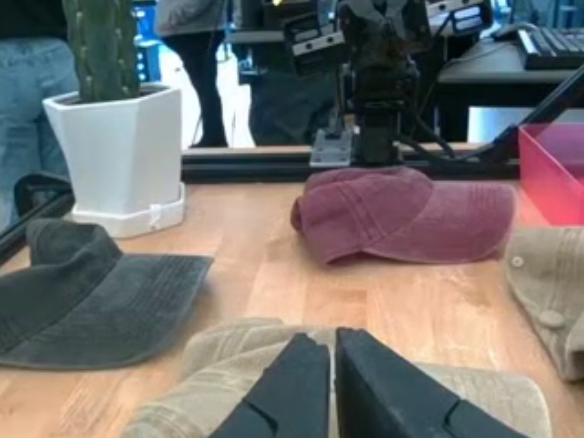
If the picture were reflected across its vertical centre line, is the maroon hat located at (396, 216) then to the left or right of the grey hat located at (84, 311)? left
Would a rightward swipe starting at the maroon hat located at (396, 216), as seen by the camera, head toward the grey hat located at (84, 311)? no
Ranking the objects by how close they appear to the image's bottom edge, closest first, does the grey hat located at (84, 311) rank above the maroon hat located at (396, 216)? yes
